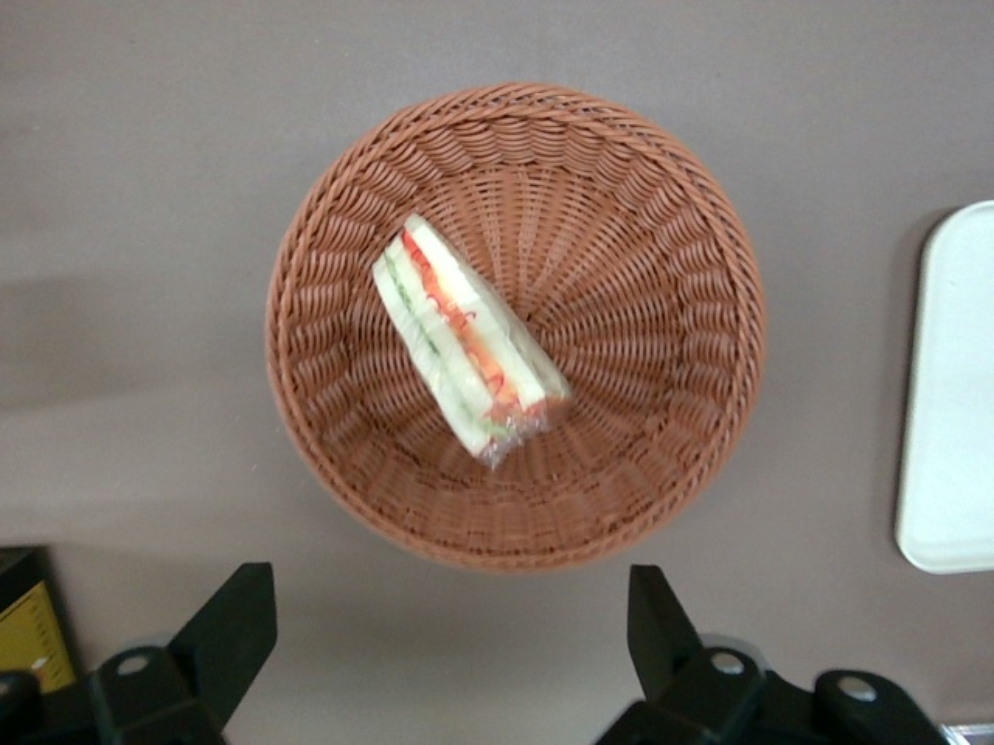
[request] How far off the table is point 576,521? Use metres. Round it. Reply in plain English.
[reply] Point 576,521 is 0.04 m above the table.
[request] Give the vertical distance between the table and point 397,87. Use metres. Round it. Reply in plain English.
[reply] Relative to the table, the height of point 397,87 is 0.00 m.
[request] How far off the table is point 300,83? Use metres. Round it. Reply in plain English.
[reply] Measured up from the table, point 300,83 is at 0.00 m.
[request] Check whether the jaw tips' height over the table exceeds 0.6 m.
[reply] No
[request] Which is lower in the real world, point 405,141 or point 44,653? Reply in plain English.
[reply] The one that's lower is point 44,653.
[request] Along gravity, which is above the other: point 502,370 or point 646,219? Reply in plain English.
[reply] Of point 502,370 and point 646,219, point 502,370 is higher.
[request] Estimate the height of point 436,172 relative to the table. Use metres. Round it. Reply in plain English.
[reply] Point 436,172 is 0.02 m above the table.
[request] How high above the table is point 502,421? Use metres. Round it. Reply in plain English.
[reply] Measured up from the table, point 502,421 is at 0.13 m.
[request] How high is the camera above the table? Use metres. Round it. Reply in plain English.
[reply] The lens's height over the table is 0.40 m.
